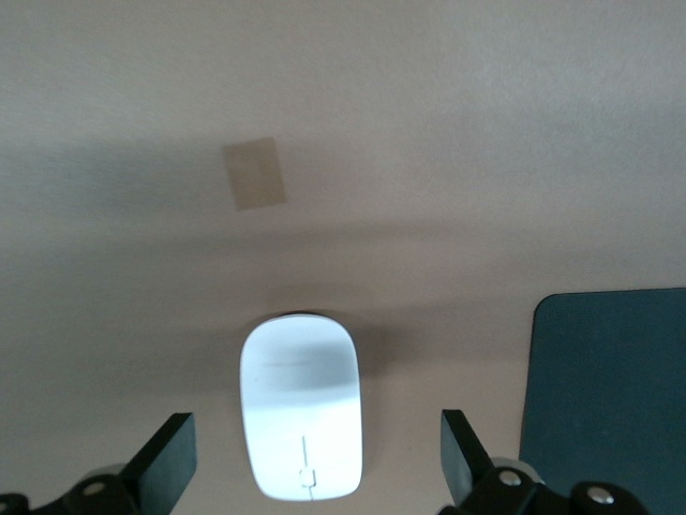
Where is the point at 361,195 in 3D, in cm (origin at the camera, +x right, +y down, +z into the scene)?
(0.7, -3.1, 19.4)

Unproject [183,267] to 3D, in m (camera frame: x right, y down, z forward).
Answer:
(-0.079, 0.003, 0.202)

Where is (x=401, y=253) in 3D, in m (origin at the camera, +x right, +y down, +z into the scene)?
(0.027, -0.004, 0.203)

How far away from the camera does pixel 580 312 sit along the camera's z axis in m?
0.21

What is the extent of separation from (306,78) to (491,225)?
0.358 ft

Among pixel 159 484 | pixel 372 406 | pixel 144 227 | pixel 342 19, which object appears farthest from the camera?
pixel 372 406

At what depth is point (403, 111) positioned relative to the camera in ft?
0.60

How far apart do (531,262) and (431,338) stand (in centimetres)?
6.3

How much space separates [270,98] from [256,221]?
2.18 inches

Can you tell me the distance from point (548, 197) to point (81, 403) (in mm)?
263

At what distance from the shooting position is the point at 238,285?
0.675 ft

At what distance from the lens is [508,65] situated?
7.08 inches

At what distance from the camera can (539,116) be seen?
0.19 meters

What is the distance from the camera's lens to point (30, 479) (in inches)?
9.23

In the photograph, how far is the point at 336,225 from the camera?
0.650 ft

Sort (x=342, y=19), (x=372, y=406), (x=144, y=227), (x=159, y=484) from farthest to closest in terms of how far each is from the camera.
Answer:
(x=372, y=406)
(x=144, y=227)
(x=342, y=19)
(x=159, y=484)

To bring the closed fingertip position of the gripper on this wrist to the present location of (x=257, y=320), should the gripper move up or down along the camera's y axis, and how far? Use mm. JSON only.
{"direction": "up", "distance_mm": 33}

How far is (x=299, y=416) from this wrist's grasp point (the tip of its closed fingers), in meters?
0.05

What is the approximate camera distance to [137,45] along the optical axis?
173 millimetres

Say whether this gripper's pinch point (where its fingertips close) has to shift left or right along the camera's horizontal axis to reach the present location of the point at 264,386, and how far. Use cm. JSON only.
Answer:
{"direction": "left", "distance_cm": 3.0}

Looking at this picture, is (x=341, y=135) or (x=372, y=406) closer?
(x=341, y=135)

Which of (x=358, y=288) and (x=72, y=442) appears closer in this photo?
(x=358, y=288)

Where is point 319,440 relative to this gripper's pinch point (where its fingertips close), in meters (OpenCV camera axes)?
(-0.003, 0.029, 0.048)

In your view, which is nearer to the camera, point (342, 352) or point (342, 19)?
point (342, 19)

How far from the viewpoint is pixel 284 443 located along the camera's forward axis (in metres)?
0.21

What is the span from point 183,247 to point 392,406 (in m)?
0.14

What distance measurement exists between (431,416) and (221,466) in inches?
4.86
